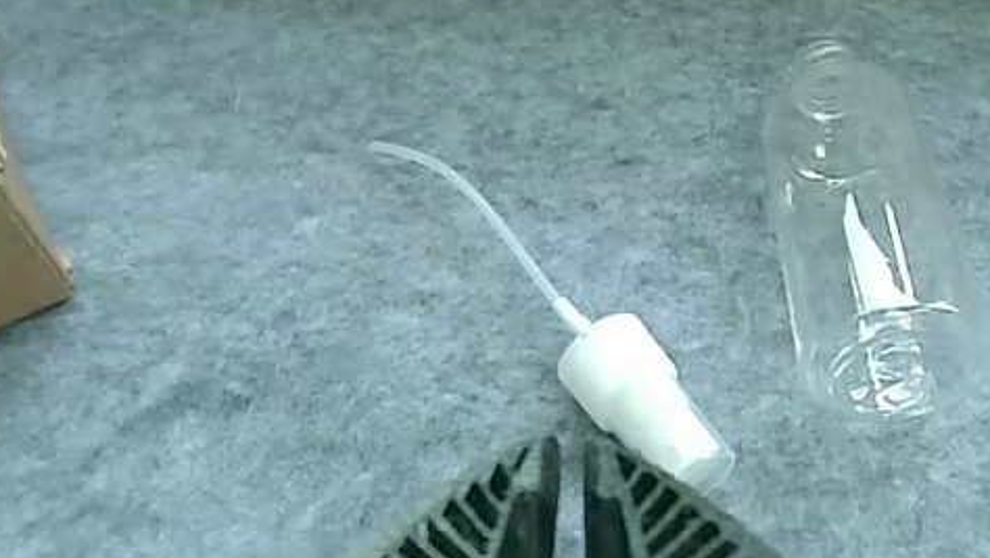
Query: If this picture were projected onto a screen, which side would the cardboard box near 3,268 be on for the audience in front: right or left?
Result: left
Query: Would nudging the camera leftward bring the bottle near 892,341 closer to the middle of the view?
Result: no
